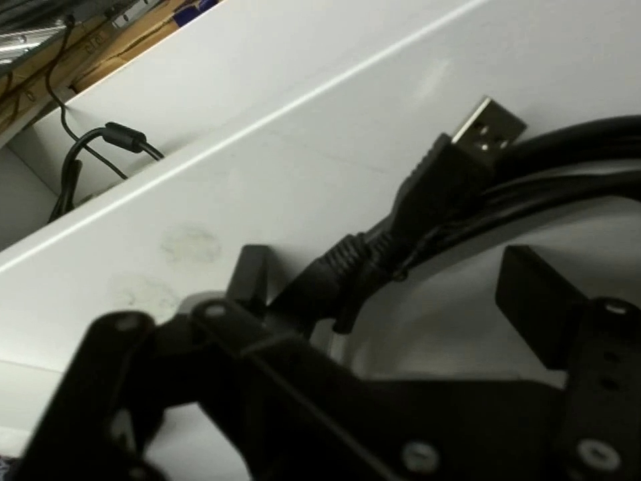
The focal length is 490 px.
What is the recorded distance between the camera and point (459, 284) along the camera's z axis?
16.5 cm

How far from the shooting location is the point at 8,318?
0.160 m

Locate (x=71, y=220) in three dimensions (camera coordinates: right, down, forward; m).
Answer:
(-0.078, -0.006, 0.149)

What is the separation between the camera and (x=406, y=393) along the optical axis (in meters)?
0.091

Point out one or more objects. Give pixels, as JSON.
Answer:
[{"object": "black cable", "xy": [437, 188]}]

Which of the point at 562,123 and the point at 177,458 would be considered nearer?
the point at 562,123

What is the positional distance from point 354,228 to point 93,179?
0.355 meters

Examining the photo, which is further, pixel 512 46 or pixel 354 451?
pixel 512 46

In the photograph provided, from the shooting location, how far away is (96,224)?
143mm

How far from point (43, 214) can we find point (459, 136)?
456 millimetres

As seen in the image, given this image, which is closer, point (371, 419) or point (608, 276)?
point (371, 419)

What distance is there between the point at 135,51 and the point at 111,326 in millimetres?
480

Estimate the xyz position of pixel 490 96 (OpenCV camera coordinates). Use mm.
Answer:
(44, -37, 130)

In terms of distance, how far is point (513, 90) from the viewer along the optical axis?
0.129 metres

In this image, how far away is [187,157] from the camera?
13.9 centimetres

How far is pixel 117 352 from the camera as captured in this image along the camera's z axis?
9.6 centimetres

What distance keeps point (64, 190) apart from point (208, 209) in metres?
0.314

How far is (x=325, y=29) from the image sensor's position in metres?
0.406
